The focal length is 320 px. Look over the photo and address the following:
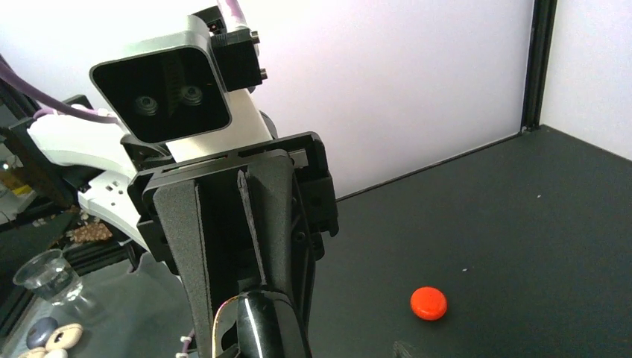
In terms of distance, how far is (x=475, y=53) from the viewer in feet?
2.321

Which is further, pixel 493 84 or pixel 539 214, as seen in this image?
pixel 493 84

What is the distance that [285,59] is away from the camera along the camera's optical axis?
0.623 meters

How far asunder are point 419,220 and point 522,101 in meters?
0.456

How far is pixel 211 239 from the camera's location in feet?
0.462

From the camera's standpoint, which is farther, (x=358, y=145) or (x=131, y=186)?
(x=358, y=145)

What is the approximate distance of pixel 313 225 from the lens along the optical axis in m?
0.176

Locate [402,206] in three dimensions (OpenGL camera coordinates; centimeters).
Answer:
(18.6, -5.4, -66.4)

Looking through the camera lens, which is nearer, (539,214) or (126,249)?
(539,214)

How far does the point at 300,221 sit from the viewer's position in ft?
0.511

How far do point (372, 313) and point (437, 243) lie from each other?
175 mm

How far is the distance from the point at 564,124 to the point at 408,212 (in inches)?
17.65

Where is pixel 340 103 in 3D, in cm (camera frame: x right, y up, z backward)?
(6.2, 16.5, -69.4)

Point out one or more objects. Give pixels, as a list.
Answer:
- glass jar [49,276]

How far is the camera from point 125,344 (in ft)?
1.798

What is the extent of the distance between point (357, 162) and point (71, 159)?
566 millimetres

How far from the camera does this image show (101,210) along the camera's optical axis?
1.335ft

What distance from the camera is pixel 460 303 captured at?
0.464 m
